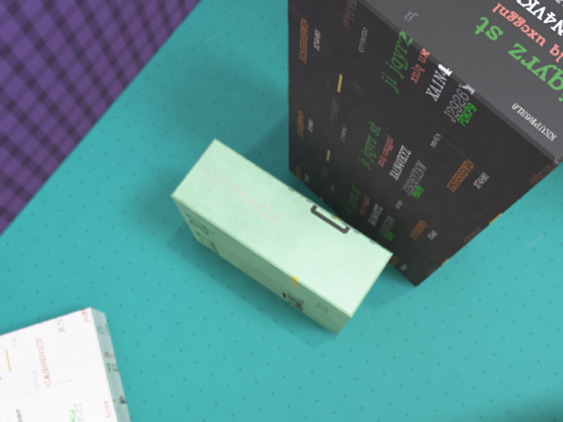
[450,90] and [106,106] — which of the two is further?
[106,106]

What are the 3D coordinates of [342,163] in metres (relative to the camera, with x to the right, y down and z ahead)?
(0.024, -0.019, 0.256)

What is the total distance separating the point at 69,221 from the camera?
1.053 feet

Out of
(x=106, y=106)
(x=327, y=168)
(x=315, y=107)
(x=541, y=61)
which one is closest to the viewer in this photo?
(x=541, y=61)

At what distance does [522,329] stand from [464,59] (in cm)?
19.1

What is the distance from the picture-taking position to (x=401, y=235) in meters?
0.266

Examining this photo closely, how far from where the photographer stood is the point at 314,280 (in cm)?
23.6

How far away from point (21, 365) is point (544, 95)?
23.5 cm

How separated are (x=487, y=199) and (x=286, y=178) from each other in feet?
0.505

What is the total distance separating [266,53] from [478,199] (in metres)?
0.190

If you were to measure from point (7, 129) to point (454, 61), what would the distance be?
74.5 cm

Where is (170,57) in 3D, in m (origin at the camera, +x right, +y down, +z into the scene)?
(-0.060, -0.083, 0.346)

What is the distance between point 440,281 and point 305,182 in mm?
81

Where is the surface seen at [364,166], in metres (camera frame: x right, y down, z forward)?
(0.031, -0.017, 0.240)

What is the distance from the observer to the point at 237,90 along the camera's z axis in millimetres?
340

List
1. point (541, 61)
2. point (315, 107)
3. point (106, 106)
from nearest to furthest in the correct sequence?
point (541, 61) → point (315, 107) → point (106, 106)

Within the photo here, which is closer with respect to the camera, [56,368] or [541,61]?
[541,61]

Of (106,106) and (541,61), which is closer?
(541,61)

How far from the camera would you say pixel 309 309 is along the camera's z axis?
28.5cm

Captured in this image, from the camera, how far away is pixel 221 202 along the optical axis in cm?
24.4

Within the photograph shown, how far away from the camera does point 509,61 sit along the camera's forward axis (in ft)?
0.497

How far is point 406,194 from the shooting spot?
228mm

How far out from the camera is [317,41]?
0.629 ft
